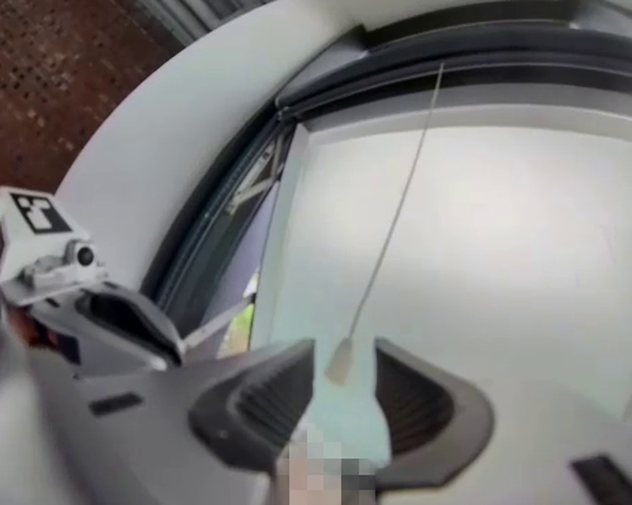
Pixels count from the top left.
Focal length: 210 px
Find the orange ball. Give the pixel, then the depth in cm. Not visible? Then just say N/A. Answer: N/A
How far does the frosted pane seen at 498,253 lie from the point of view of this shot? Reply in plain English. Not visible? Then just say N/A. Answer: 22.9 centimeters.
